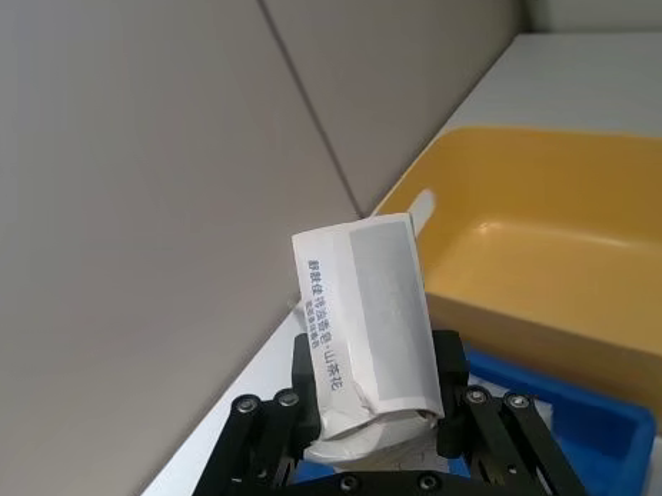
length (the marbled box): 2 in
